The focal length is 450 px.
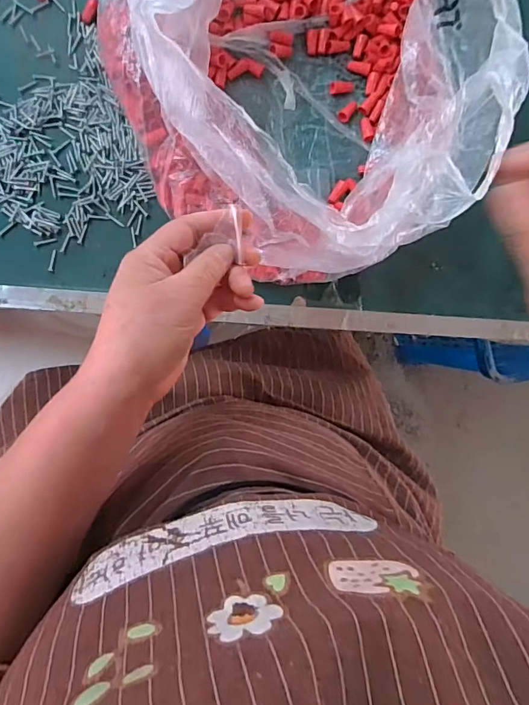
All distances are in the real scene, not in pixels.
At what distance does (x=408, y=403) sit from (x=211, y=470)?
109.8 centimetres

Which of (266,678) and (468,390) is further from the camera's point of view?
(468,390)

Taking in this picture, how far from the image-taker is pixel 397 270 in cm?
46.7

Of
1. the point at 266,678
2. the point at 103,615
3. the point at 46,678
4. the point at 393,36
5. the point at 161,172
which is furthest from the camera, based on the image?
the point at 393,36

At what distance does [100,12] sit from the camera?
14.13 inches

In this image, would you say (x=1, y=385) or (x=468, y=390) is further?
(x=468, y=390)

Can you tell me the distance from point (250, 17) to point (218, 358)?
1.122ft

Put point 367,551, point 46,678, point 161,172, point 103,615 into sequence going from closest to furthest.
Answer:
point 46,678 < point 103,615 < point 367,551 < point 161,172

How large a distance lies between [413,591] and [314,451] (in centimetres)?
16.1

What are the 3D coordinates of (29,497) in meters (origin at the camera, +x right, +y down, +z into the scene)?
(-0.133, 0.079, 0.254)

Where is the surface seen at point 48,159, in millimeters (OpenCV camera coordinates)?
(-201, -180, 375)

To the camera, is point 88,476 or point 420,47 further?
point 420,47

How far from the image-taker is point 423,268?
474 mm

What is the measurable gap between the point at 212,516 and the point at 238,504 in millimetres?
17

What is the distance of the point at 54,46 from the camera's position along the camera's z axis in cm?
36.4

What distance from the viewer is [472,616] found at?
0.214 meters

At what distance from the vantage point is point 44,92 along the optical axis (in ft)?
1.199

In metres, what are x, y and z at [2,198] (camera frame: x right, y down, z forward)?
(-0.241, -0.141, 0.370)

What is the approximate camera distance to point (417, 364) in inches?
50.33

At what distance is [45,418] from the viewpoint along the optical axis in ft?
0.833

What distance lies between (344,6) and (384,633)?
497 millimetres

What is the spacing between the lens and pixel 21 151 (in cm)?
36.8

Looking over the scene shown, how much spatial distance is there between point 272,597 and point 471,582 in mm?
89
